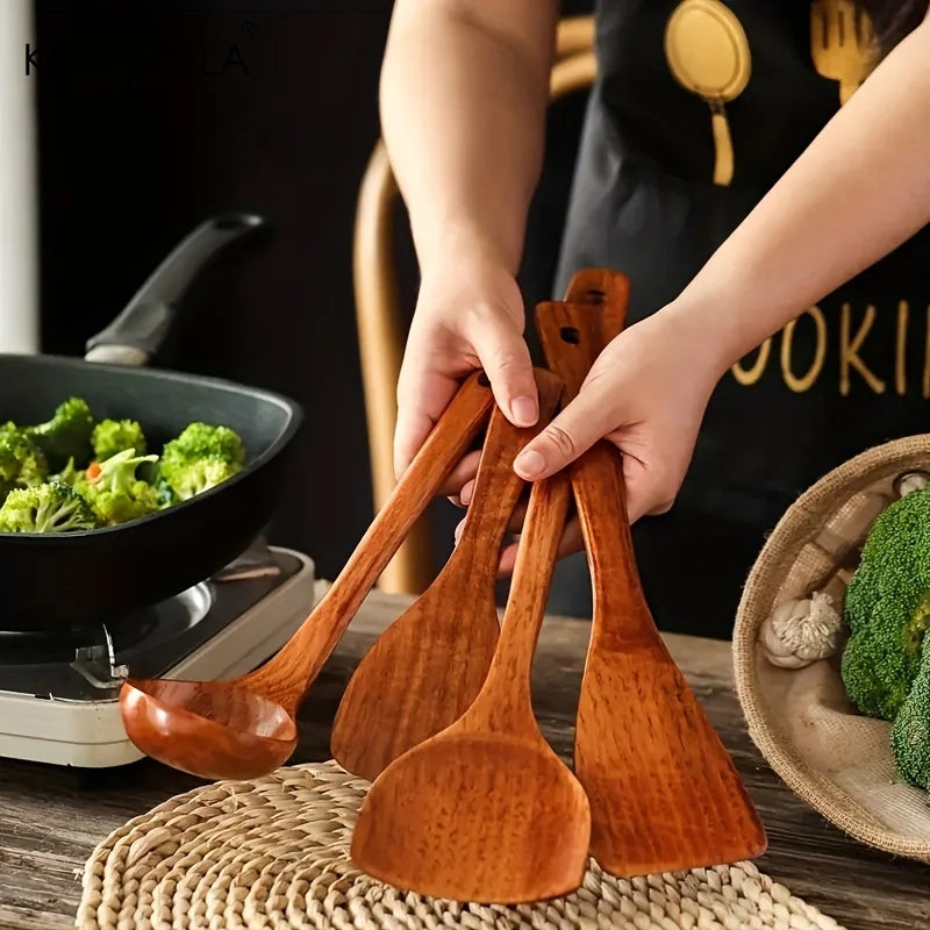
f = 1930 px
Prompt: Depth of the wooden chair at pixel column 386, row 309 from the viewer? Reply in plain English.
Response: Seen from the camera, the wooden chair at pixel column 386, row 309 lies at a depth of 156.9 centimeters.

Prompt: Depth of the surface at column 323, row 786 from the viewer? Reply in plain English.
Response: Seen from the camera, the surface at column 323, row 786 lies at a depth of 104.0 centimeters.

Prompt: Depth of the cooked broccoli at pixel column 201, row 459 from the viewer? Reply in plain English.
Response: Seen from the camera, the cooked broccoli at pixel column 201, row 459 lies at a depth of 118.0 centimeters.

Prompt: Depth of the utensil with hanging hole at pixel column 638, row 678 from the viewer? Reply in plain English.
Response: Seen from the camera, the utensil with hanging hole at pixel column 638, row 678 lies at a depth of 96.0 centimeters.

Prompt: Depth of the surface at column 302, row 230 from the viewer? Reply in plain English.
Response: Seen from the camera, the surface at column 302, row 230 lies at a depth of 159.3 centimeters.

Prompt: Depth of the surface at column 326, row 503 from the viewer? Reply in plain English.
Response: Seen from the camera, the surface at column 326, row 503 lies at a depth of 165.0 centimeters.

